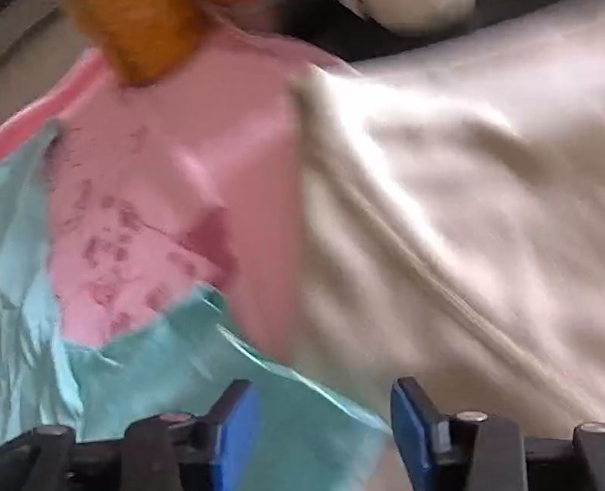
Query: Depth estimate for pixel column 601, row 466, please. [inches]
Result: Approx. 2.8 inches
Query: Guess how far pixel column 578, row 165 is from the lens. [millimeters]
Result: Approx. 194 millimeters
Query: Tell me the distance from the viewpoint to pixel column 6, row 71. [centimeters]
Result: Approx. 194.0 centimeters
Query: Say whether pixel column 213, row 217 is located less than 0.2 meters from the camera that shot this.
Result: No
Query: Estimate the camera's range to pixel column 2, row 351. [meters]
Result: Approx. 0.320 meters
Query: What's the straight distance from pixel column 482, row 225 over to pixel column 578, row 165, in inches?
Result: Approx. 1.8 inches
